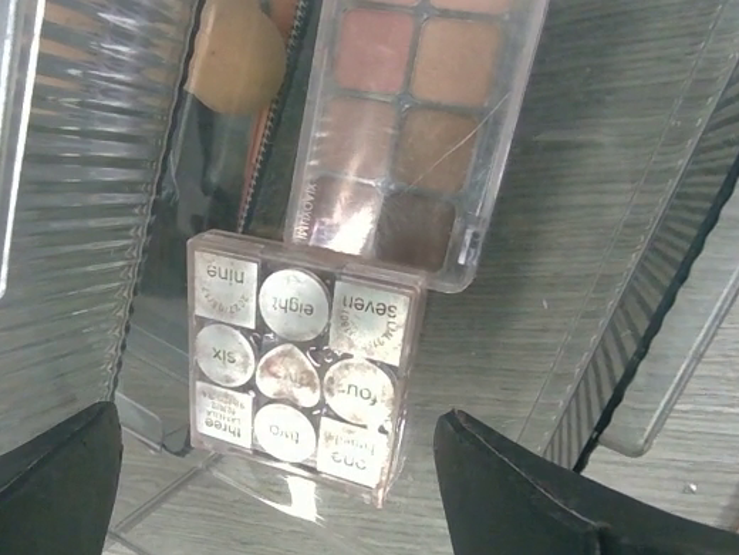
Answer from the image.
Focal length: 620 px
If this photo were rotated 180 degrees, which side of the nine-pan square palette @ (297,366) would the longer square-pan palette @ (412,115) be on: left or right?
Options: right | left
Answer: left
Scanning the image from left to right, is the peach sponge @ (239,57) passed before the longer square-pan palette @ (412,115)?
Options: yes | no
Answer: yes
